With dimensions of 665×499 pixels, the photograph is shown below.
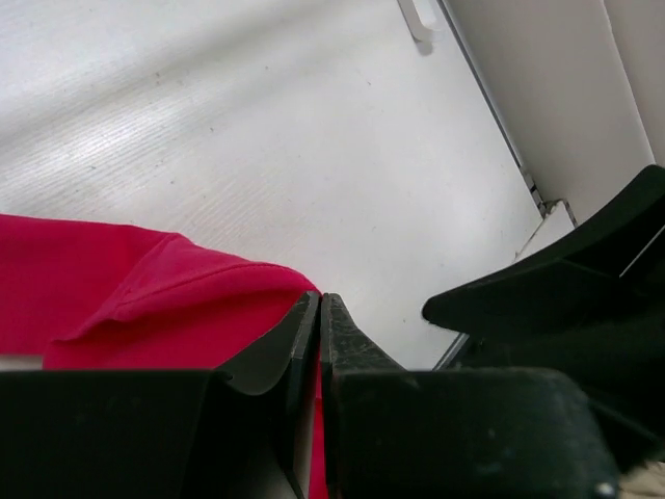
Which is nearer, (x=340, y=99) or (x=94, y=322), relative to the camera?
(x=94, y=322)

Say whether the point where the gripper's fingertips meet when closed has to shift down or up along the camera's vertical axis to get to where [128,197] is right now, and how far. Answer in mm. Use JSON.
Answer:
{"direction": "up", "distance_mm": 62}

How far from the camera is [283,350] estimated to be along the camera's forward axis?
9.0 centimetres

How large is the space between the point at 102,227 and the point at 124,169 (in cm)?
6.8

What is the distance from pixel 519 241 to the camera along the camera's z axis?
1.931ft

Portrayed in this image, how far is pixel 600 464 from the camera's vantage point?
2.9cm

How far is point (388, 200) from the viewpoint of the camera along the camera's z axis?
459mm

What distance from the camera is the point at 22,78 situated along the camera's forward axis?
283 millimetres

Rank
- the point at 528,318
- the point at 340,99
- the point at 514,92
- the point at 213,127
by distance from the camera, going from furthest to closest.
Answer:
the point at 514,92 → the point at 340,99 → the point at 213,127 → the point at 528,318

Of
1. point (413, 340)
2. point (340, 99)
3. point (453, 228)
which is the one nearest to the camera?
point (340, 99)

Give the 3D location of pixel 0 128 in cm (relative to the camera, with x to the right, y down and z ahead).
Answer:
(-22.9, -8.7, 27.5)

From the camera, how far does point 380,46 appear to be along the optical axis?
1.535ft

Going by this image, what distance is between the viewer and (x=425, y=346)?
0.475m

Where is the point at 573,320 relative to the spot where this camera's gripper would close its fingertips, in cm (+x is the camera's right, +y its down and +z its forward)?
(11.6, 1.4, 3.7)

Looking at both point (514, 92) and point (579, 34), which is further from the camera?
point (514, 92)

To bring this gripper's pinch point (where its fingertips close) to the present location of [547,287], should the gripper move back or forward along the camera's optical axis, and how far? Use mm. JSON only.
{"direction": "forward", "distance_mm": 31}

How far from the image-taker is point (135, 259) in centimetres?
27.1

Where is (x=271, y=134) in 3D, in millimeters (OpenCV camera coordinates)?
(-61, -115, 386)

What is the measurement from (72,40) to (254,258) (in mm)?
216

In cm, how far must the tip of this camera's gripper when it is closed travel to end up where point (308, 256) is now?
25.1

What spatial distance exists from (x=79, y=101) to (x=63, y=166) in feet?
0.169

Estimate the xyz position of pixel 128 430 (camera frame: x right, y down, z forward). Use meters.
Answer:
(-0.016, 0.013, 0.030)

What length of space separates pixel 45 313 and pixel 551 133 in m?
0.638

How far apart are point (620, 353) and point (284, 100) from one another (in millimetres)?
351

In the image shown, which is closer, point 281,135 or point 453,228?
point 281,135

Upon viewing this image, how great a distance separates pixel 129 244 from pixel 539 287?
249 mm

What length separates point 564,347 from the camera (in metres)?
0.145
